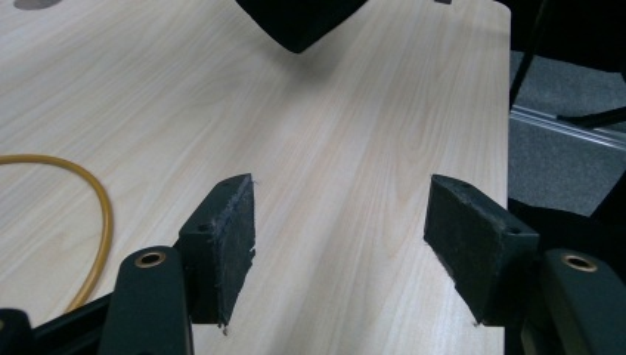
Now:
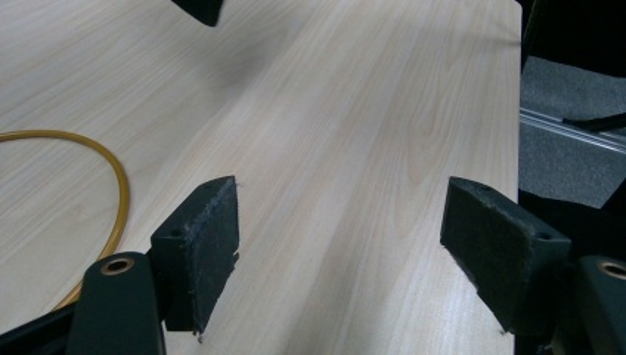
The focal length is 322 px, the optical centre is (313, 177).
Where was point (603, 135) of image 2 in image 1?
[596, 130]
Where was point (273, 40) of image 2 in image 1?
[260, 53]
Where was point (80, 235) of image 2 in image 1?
[62, 266]
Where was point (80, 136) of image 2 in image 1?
[63, 160]
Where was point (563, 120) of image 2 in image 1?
[557, 117]
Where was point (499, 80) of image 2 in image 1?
[488, 89]
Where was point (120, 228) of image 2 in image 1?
[103, 257]
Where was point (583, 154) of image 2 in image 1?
[578, 150]
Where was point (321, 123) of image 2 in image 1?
[308, 139]
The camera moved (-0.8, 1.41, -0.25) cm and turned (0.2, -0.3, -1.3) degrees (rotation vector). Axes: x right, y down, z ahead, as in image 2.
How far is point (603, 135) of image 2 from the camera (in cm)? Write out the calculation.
In image 1: (596, 130)
Lens distortion: small
With the camera's turn undone = (596, 130) rotated by (-0.2, 0.3, 1.3) degrees = (600, 137)
Parallax in x = 600 - 603 = -3 px, too small to triangulate
Depth by eye ≈ 121.4 cm
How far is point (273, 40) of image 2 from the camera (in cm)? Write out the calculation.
In image 1: (260, 53)
Lens distortion: small
With the camera's turn undone = (260, 53) rotated by (-0.2, 0.3, 1.3) degrees = (265, 53)
Parallax in y = 53 - 40 = 13 px
Pixels from centre = 53 - 177 = -124 px
Depth = (focal length * move down - pixels from centre * move ahead) / parallax = (322 * 1.41 - (-124) * (-0.25)) / 13 = (454.02 - 31) / 13 = 423.02 / 13 = 32.5 cm
